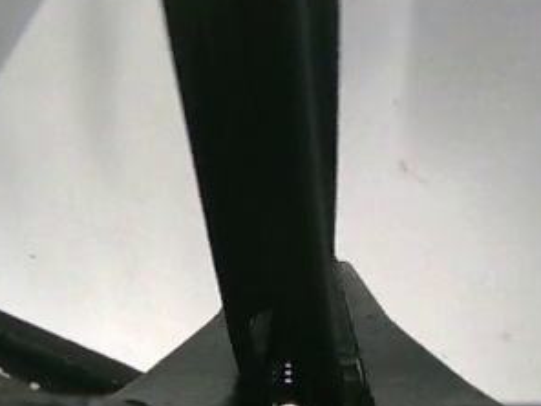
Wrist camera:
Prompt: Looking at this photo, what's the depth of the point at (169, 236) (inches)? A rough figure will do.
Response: 11 in.

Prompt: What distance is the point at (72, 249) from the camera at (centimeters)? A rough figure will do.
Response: 32 cm.

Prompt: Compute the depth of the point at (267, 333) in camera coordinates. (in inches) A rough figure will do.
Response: 3 in.

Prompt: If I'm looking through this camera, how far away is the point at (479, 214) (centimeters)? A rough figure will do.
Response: 22 cm.

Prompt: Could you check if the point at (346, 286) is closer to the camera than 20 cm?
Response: Yes.

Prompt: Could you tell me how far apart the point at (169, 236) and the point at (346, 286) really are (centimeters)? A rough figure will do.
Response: 17 cm.

